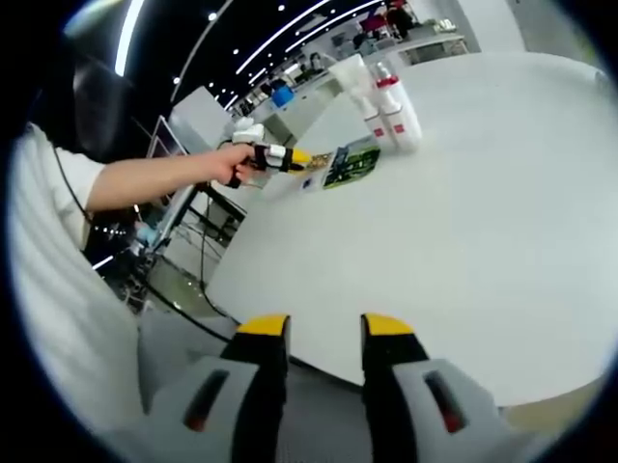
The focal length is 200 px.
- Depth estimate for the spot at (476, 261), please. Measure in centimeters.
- About 15.2 cm.
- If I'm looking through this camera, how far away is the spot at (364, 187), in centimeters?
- About 32.0 cm.
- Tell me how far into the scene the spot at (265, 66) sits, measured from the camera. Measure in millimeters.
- About 4225 mm.
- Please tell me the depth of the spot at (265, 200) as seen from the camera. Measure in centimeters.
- About 53.9 cm.
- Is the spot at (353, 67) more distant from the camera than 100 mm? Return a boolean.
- True
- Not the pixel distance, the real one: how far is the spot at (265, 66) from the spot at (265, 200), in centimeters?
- About 596.1 cm.
